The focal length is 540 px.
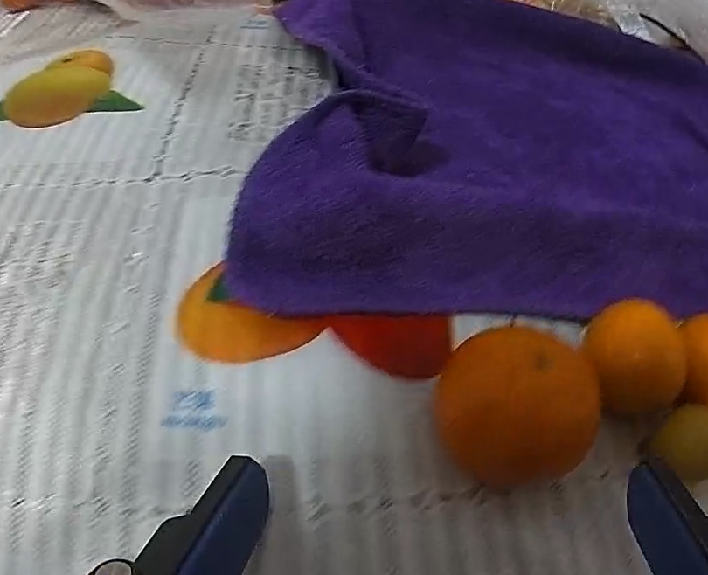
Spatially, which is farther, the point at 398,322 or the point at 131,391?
the point at 398,322

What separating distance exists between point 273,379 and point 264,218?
0.043 meters

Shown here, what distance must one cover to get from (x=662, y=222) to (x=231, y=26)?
0.834ft

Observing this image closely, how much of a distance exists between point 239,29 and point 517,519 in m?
0.284

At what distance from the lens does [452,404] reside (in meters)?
0.121

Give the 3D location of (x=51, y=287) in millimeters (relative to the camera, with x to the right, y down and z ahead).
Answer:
(-97, -1, 151)

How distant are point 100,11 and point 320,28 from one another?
17.6cm

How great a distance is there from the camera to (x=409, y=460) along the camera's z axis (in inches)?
5.13

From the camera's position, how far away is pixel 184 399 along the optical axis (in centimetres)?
13.4

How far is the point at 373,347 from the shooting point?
152 mm

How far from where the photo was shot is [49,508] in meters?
0.109

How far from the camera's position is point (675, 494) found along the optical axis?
0.077 m

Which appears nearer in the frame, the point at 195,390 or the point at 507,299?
the point at 195,390

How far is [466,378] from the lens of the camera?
0.397 feet

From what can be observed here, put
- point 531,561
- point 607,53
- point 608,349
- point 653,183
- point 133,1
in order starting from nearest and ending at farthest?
point 531,561
point 608,349
point 653,183
point 133,1
point 607,53

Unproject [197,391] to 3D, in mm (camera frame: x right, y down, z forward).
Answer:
(-42, 27, 136)

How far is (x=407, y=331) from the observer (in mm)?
157
